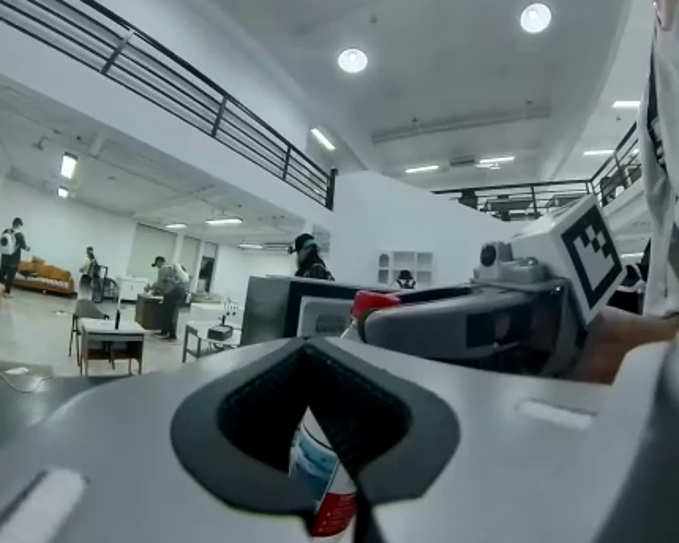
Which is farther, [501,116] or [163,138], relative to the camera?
[501,116]

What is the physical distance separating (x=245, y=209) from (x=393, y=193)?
2995 millimetres

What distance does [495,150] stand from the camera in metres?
6.24

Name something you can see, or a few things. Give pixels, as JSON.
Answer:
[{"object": "labelled bottle", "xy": [319, 475]}]

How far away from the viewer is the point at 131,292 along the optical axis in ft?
15.70

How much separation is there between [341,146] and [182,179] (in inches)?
170.08

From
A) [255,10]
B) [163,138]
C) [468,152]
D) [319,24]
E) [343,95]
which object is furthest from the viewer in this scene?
[468,152]

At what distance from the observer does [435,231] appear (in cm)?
411.8

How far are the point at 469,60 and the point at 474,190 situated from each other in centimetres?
298.5

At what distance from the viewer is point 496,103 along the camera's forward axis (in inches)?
175.50

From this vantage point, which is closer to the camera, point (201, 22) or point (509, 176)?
point (201, 22)

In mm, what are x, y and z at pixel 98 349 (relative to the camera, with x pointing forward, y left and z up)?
(1695, 2353, -942)

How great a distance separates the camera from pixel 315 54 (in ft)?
11.72

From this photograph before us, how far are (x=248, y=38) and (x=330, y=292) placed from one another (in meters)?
4.51

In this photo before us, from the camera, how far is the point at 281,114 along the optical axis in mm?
3730

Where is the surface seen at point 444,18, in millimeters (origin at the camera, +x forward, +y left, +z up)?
(2616, -2099, 4273)

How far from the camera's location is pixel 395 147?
6762mm

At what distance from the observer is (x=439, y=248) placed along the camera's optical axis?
13.336 ft
